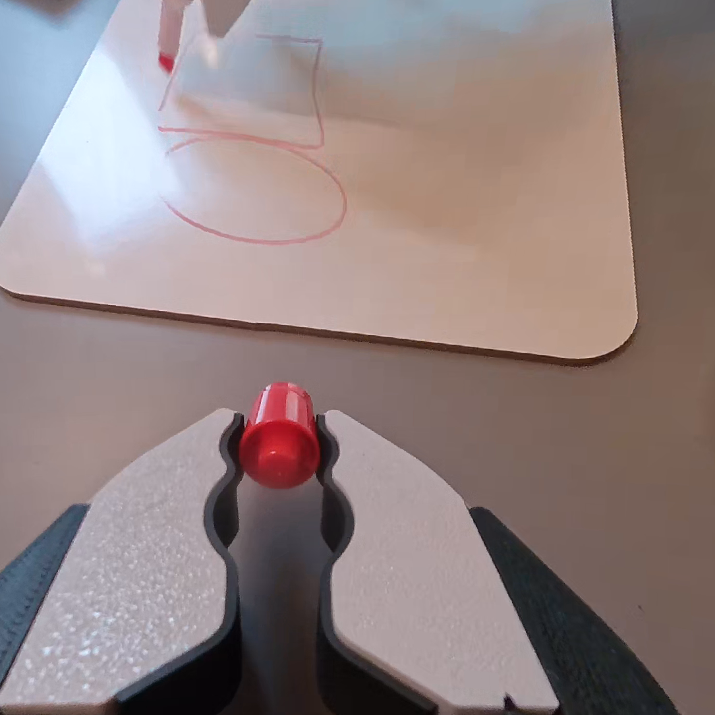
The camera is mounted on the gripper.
**Question:** For this image, determine the depth of the point at <354, 238>. Report lengths in inches. A rough figure will do. Answer in a sentence.
**Answer:** It's about 8 inches away.

**Question:** For this image, determine the depth of the point at <521, 437>. Report lengths in inches. A rough figure will do. Answer in a sentence.
**Answer:** It's about 7 inches away.

**Question:** For this image, determine the depth of the point at <491, 154>. Report lengths in inches. A rough figure will do. Answer in a sentence.
**Answer:** It's about 9 inches away.

**Question:** For this image, determine the depth of the point at <404, 333>. Report lengths in inches. A rough figure will do. Answer in a sentence.
**Answer:** It's about 7 inches away.

**Question:** For this image, determine the depth of the point at <433, 161>. Report lengths in inches. A rough figure will do. Answer in a sentence.
**Answer:** It's about 9 inches away.

**Question:** For this image, determine the depth of the point at <427, 251>. Report lengths in inches. A rough figure will do. Answer in a sentence.
**Answer:** It's about 8 inches away.

**Question:** how far away is the point at <593, 554> from the camera in this shot
Report lengths in inches. A rough figure will do. Tell me briefly.
**Answer:** Roughly 6 inches from the viewpoint.

**Question:** What distance separates the point at <354, 238> from the point at <491, 154>, in inches? A rough figure will do. Answer in a sentence.
**Answer:** They're about 3 inches apart.

